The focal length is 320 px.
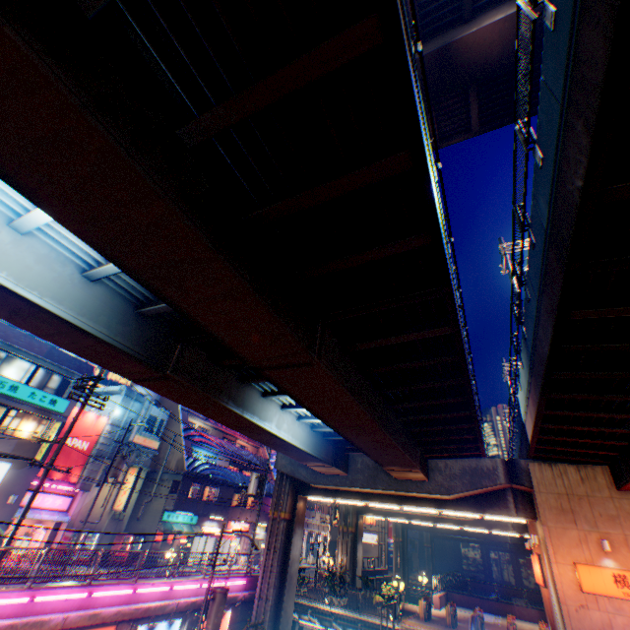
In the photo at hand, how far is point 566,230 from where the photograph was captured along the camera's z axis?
6.07m

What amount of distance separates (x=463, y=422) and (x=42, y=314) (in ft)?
54.7

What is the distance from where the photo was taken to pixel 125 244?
5.38 meters

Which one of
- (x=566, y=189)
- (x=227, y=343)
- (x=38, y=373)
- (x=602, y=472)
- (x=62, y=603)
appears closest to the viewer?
(x=566, y=189)

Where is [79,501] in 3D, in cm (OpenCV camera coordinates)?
(-1829, 1447, 2444)

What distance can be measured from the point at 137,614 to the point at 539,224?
2264cm

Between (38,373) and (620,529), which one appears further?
(38,373)

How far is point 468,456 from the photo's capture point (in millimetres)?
20375

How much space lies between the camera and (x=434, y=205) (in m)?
5.67

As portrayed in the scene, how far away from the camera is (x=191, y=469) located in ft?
101

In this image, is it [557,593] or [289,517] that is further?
[289,517]

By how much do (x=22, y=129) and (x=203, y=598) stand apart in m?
23.7

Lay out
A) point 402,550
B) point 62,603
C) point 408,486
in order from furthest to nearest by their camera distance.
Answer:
point 402,550
point 408,486
point 62,603

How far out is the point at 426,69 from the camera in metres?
15.1

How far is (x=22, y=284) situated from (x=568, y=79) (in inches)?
448

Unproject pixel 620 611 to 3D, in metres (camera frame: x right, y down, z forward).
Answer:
(13.25, 12.87, 13.66)

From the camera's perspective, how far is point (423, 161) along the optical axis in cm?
506

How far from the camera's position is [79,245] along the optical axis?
7.85 metres

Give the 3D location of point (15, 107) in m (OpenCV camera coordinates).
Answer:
(-3.49, -2.41, 3.67)

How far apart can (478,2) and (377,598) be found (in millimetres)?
34176

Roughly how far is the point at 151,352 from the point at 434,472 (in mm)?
18349

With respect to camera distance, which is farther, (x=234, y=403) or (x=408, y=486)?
(x=408, y=486)

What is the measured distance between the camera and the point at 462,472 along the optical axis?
1923cm
